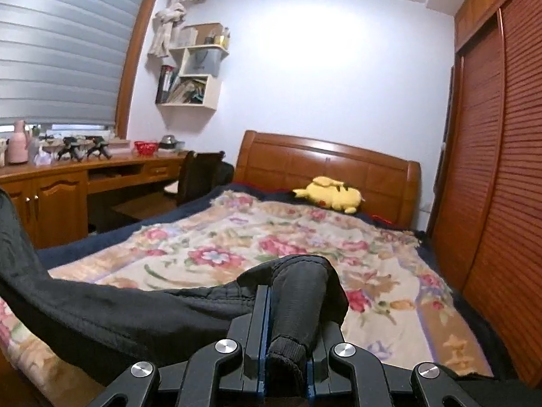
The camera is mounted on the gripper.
Find a wooden headboard. Give the pixel, then the depth in feet.
326,167, 6.8 ft
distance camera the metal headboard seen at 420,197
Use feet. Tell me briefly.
The camera can't see the metal headboard from here.
how big is the yellow plush toy lengthwise
Use feet. Tell me briefly.
1.3 ft end to end.
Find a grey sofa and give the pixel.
The camera can't see the grey sofa from here.
